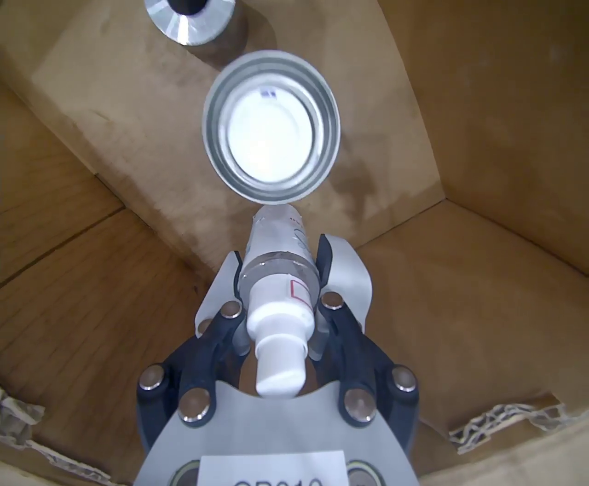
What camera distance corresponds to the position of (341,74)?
14.0cm

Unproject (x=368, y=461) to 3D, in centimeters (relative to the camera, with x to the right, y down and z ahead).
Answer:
(2.2, 5.3, 5.3)

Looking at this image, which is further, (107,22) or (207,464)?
(107,22)

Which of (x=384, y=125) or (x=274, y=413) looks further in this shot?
(x=384, y=125)

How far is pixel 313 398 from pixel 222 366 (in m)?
0.03

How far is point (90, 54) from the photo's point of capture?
0.13 metres

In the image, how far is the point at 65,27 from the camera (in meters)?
0.12

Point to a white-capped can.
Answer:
(272, 138)

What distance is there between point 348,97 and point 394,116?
0.120ft

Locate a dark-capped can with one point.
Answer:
(191,19)

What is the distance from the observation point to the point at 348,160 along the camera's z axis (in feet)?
0.56

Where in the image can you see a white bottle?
(280,294)

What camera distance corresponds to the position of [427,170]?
171 mm

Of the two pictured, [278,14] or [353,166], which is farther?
[353,166]

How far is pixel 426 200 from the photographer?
0.18m

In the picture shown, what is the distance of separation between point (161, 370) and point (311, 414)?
4.8 cm

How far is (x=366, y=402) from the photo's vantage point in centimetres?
6.0

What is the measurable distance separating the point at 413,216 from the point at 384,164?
57 millimetres

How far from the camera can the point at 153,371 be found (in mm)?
70

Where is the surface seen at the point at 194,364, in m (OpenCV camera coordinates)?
(-0.027, 0.037, 0.070)
